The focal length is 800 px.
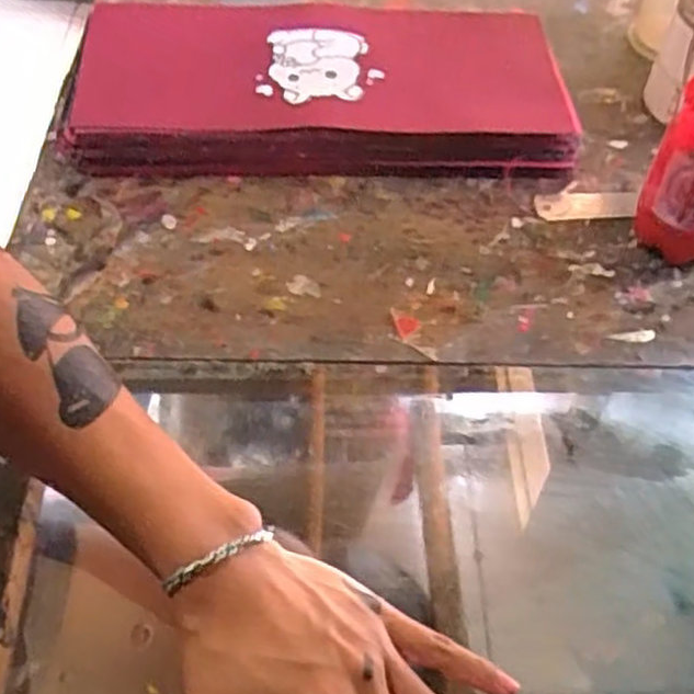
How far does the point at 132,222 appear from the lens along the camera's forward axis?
554 mm

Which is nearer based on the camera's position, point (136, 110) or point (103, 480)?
point (103, 480)

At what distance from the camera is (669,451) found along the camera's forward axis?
0.452 meters

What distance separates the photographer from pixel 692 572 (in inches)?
15.88

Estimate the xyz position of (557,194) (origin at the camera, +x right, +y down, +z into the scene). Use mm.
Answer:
(154, -110, 588)

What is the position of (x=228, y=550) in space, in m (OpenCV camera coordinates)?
(-0.052, 0.090, 0.351)

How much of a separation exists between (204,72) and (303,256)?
0.552ft

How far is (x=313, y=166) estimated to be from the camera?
0.583 metres

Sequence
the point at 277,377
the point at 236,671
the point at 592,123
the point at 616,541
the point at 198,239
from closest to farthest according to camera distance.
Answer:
the point at 236,671
the point at 616,541
the point at 277,377
the point at 198,239
the point at 592,123

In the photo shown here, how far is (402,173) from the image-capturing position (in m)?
0.594

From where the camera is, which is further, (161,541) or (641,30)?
(641,30)

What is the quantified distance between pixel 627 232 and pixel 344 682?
38.5cm

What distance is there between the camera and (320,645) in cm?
33.1

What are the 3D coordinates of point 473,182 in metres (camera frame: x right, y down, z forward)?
(0.093, -0.120, 0.595)

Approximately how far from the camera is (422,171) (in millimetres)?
593

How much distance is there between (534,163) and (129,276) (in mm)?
293

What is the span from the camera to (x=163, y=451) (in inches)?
14.42

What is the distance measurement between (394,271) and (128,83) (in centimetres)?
23.7

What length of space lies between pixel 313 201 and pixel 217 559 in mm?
301

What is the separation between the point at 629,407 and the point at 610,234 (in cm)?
15.3

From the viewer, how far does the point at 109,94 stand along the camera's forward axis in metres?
0.586

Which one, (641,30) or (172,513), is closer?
(172,513)

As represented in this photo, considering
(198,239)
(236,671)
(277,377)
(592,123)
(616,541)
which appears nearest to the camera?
(236,671)
